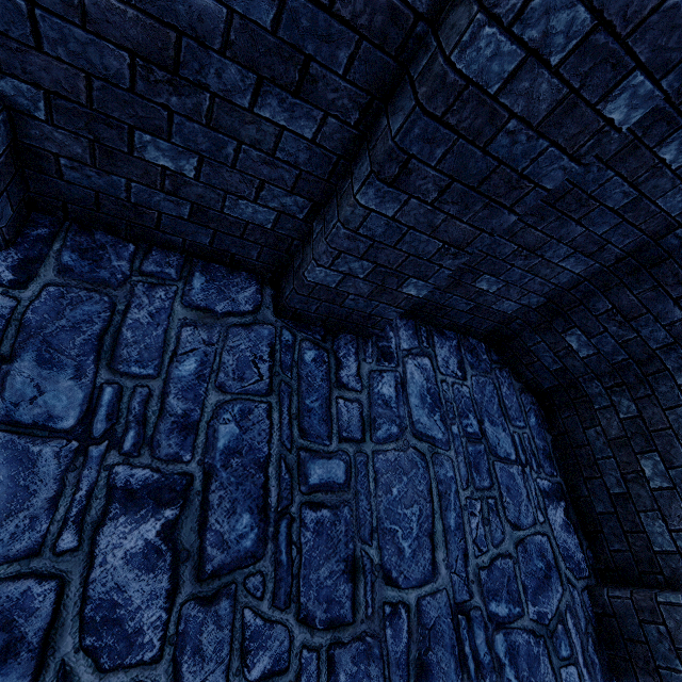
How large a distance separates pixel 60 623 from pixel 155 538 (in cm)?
46

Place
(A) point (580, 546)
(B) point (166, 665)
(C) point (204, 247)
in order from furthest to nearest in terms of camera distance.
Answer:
(A) point (580, 546) → (C) point (204, 247) → (B) point (166, 665)

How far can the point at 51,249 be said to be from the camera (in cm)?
229

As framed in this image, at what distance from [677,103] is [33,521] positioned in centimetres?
409

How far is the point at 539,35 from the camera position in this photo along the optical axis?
4.33ft

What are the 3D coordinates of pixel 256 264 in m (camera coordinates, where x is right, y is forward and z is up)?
(-0.72, 2.92, 0.65)

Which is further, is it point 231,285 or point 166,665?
point 231,285

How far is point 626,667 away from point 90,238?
5.55m

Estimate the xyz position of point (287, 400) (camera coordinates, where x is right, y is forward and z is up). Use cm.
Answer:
(-42, 264, -46)

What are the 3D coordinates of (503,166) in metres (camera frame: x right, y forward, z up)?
(0.86, 1.80, 0.92)

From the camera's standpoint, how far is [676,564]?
2988mm

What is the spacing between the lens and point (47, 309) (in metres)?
2.12

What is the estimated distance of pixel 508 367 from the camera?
4.32 meters

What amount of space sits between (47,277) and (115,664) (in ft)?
7.19

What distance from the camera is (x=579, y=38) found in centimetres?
133

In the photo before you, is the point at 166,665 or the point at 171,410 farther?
the point at 171,410

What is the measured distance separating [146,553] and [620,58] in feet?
10.5

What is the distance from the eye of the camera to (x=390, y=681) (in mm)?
2125

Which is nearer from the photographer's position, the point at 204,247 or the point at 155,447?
the point at 155,447

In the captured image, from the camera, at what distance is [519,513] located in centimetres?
330

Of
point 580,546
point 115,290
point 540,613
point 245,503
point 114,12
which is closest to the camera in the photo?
point 114,12

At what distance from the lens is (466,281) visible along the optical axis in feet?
10.7

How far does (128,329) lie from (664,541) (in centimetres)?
482
